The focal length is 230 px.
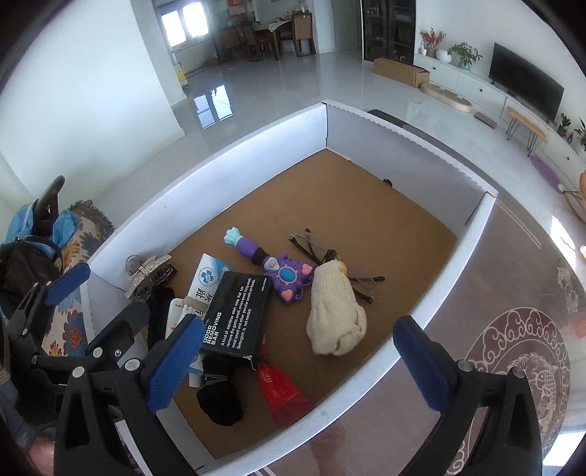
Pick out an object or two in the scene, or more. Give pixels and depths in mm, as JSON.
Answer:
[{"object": "blue-and-white cream carton", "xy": [205, 278], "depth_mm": 253}, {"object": "cream knitted glove", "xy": [335, 308], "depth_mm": 205}, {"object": "red packet", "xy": [282, 392], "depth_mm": 179}, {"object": "rhinestone bow clip", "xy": [148, 273], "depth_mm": 258}, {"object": "purple toy wand", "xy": [273, 266], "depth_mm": 272}, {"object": "brown floor", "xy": [293, 198], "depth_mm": 348}]

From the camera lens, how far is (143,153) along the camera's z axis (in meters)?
1.444

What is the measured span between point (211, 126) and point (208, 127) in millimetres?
37

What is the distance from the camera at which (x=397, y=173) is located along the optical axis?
0.310m

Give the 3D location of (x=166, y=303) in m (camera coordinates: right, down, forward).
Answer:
(-0.172, 0.068, 0.256)

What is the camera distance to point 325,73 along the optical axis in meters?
2.165

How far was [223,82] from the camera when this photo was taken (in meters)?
2.476

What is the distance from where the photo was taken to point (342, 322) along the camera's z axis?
0.195m

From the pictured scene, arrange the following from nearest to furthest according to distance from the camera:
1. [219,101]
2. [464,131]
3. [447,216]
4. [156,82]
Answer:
[447,216] → [156,82] → [464,131] → [219,101]

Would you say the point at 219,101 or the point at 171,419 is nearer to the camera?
the point at 171,419

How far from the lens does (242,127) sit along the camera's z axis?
1.609 m

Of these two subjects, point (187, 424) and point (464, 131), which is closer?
point (187, 424)

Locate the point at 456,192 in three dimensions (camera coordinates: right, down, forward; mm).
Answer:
(211, -78, 234)

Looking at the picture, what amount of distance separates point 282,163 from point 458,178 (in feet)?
0.909

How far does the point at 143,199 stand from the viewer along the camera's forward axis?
1.284m

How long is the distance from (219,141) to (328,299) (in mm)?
1705

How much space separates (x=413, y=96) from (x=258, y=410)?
2604mm

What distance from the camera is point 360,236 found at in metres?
0.299
